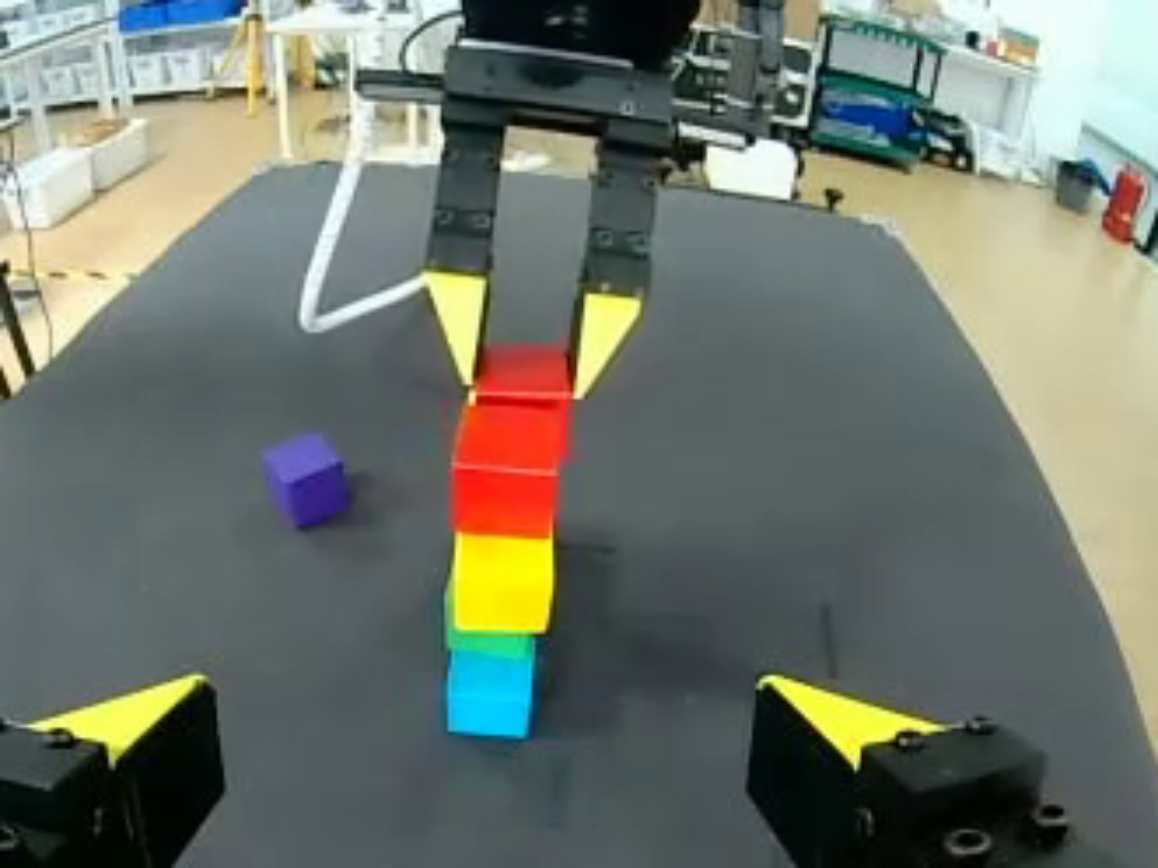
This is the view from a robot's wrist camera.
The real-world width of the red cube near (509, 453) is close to 0.029m.
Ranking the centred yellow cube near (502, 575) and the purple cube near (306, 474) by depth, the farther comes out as the purple cube.
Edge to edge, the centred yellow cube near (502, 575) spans 0.030m.
